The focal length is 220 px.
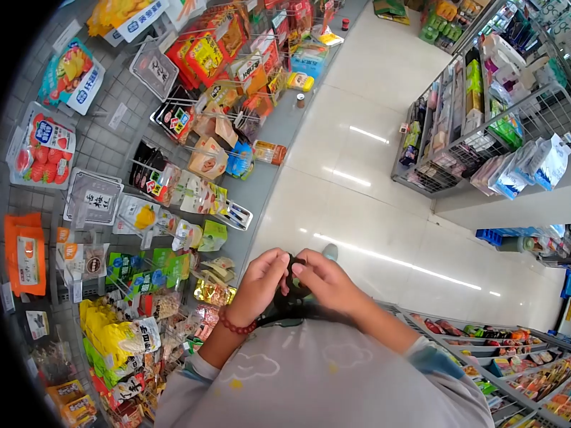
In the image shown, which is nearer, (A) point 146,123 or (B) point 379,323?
(B) point 379,323

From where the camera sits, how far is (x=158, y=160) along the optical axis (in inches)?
25.79

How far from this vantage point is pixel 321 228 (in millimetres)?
1494

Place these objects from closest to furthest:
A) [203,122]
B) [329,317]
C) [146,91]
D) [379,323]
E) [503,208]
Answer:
1. [379,323]
2. [329,317]
3. [146,91]
4. [203,122]
5. [503,208]

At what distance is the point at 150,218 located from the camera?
74.5cm

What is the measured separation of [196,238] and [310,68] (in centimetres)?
145.1

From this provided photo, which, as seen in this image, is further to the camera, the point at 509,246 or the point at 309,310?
the point at 509,246

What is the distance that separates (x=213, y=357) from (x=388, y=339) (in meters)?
0.310

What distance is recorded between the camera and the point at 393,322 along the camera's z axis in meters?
0.313

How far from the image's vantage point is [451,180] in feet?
3.577

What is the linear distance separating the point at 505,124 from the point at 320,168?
3.882ft

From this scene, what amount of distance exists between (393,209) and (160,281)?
1485 millimetres

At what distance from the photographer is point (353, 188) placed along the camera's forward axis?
1.466 metres

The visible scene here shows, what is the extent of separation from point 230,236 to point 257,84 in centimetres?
93.3

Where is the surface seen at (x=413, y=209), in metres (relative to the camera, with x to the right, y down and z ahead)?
(0.933, -0.036, 1.413)

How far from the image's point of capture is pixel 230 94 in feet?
3.088

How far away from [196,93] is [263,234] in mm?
984

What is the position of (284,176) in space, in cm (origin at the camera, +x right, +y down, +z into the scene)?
(-0.7, -25.5, 149.9)

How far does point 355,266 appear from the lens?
4.772ft

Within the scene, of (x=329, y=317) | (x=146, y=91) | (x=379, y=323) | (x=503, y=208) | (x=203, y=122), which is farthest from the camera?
(x=503, y=208)

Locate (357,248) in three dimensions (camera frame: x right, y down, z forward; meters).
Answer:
(0.511, 0.246, 1.484)

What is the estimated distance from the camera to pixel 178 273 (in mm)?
886
